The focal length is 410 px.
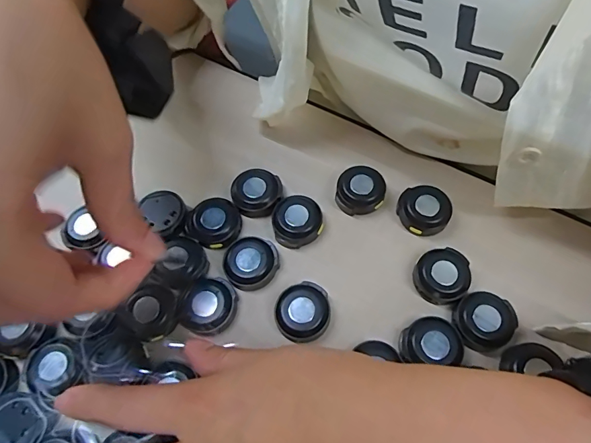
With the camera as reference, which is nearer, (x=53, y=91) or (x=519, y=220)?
(x=53, y=91)

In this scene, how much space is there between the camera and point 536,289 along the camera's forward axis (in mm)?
218

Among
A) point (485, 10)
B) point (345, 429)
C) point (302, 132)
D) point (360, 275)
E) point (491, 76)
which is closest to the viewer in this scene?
point (345, 429)

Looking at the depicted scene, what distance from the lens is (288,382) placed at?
0.14 m

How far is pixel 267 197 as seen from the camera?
0.805ft

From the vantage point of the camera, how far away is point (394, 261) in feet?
0.77

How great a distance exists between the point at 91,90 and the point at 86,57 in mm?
11

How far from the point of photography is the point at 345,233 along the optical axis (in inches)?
9.60

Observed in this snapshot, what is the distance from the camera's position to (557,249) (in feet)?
0.74

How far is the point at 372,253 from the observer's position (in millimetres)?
238

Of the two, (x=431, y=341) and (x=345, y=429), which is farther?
(x=431, y=341)

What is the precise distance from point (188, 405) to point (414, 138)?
0.21 m

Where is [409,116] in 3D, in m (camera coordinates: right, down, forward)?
(0.075, -0.068, 0.262)

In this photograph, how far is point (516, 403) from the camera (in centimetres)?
11.4

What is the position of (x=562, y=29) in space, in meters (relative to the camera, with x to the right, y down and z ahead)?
(0.092, -0.066, 0.137)

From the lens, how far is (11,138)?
12.2 cm

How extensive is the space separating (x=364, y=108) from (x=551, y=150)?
131 mm

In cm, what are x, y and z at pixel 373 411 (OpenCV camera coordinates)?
(2.3, 5.5, 11.7)

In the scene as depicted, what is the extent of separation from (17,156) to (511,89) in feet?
0.66

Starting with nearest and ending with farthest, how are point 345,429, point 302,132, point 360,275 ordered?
1. point 345,429
2. point 360,275
3. point 302,132

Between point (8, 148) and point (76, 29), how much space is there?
4.5 cm

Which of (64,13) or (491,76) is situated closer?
(64,13)

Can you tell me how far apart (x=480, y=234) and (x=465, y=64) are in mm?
95
